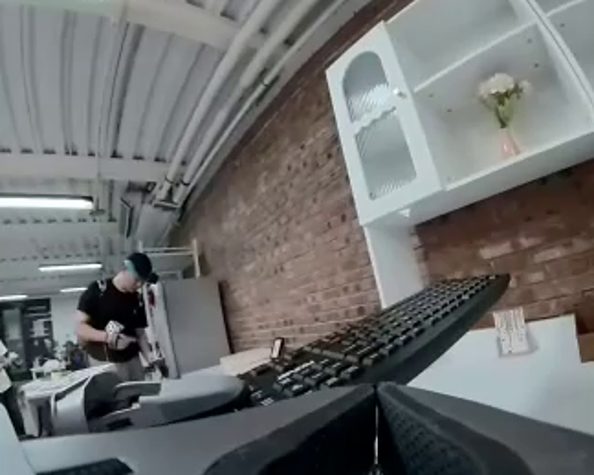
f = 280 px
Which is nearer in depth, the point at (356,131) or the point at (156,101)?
The point at (356,131).
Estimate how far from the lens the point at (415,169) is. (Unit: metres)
The point at (415,169) sits about 0.69 meters away.
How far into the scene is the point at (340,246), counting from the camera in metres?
1.41 meters.
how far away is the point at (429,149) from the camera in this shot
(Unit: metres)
0.65 meters, roughly.
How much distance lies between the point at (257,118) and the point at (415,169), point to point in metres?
About 1.83 meters.
